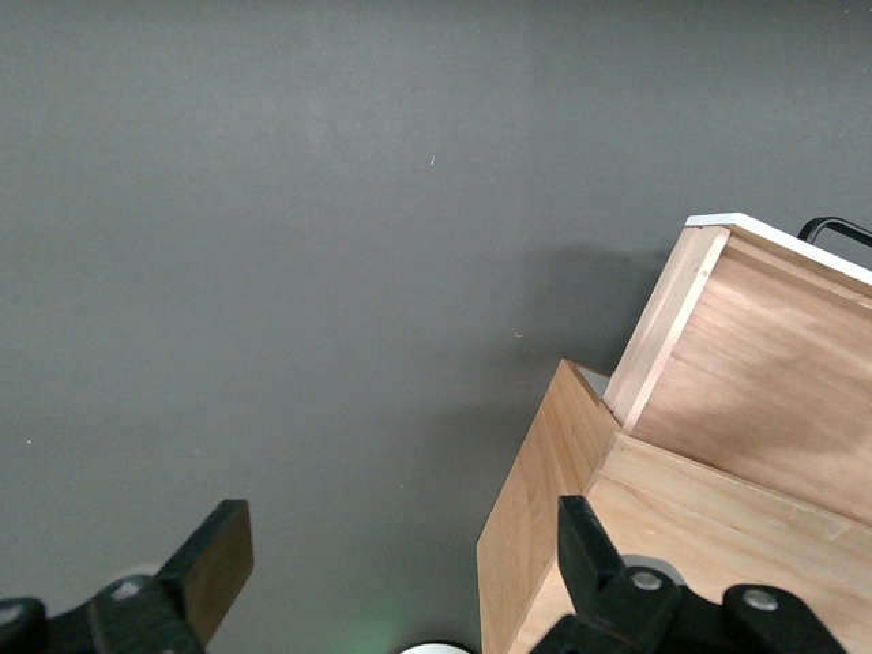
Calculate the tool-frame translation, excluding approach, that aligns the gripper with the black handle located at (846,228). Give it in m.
0.34 meters right, 0.12 meters up

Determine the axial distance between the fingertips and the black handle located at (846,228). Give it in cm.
27 centimeters

